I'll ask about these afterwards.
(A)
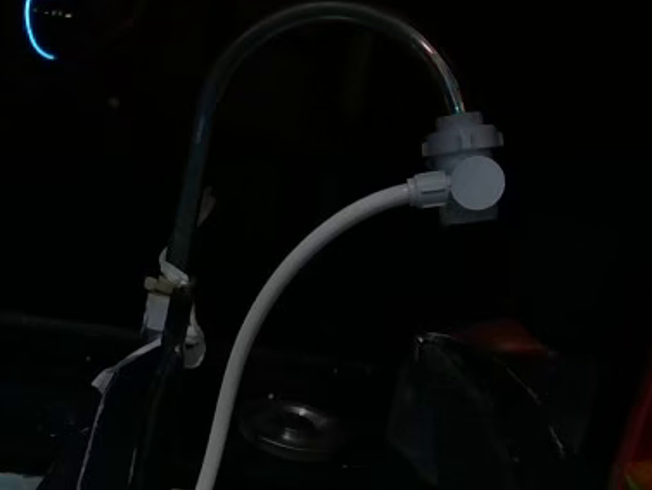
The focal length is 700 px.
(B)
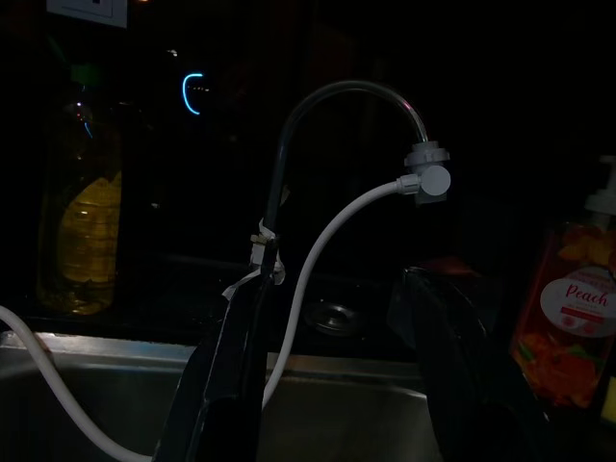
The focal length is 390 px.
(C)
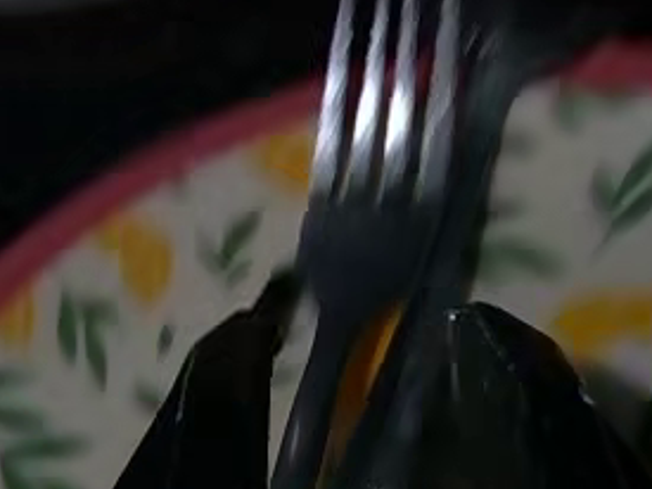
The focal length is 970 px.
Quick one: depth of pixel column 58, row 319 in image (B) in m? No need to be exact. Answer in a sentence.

That's 0.41 m.

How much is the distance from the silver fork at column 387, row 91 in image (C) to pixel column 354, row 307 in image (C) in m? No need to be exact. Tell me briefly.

Approximately 0.04 m.

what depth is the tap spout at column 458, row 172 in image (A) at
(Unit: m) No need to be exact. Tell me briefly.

0.38 m, roughly.

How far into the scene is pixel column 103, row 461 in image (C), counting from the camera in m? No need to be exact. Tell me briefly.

Roughly 0.15 m from the viewpoint.

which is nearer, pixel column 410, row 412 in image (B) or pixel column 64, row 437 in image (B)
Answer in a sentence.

Pretty sure it's pixel column 64, row 437 in image (B).

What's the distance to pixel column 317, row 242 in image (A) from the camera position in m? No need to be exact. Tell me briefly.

About 0.38 m.

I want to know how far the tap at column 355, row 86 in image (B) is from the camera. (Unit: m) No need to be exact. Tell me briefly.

Depth: 0.39 m.

